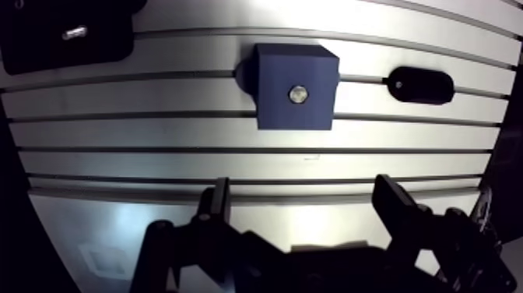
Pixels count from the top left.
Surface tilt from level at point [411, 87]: 17°
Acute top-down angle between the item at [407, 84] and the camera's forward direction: 87°
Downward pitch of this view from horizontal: 61°
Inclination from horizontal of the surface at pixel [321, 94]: 1°
